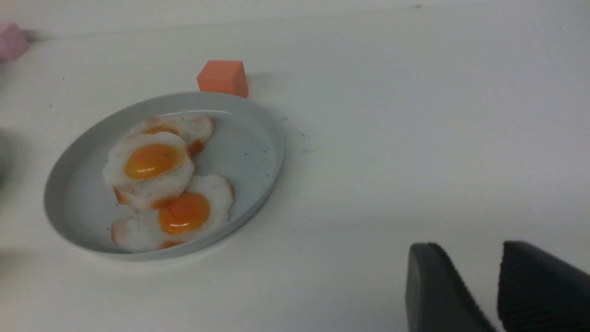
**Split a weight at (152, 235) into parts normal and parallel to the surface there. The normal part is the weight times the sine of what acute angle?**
85 degrees

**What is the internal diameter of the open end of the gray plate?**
168 mm

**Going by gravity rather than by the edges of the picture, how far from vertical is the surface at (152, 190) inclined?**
85 degrees

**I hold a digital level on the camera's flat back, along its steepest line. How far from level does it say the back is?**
47 degrees

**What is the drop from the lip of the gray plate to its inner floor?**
16 mm

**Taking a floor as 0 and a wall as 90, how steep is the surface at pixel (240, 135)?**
1 degree

